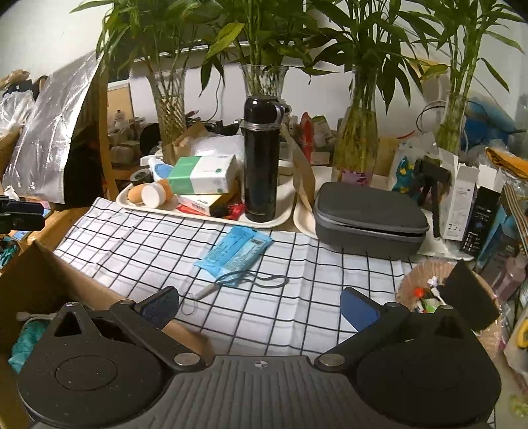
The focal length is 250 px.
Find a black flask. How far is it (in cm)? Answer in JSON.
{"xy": [263, 111], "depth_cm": 36.3}
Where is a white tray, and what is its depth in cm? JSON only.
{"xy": [303, 219], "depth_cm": 49.7}
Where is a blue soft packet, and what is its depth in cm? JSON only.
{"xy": [239, 249], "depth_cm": 42.4}
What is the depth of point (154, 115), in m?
1.155
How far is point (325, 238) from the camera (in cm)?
41.1
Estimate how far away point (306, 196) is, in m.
0.468
